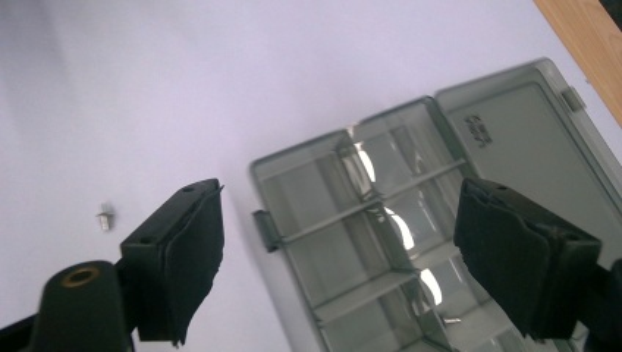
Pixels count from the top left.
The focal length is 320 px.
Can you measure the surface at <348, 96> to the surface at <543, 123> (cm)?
roughly 15.7 cm
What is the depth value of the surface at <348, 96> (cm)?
Close to 24.7 cm.
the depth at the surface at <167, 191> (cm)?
Roughly 21.6 cm.
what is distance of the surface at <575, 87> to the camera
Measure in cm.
It's 27.1 cm away.
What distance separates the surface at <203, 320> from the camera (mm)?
About 200 mm from the camera.
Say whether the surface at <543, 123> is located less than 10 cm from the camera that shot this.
no
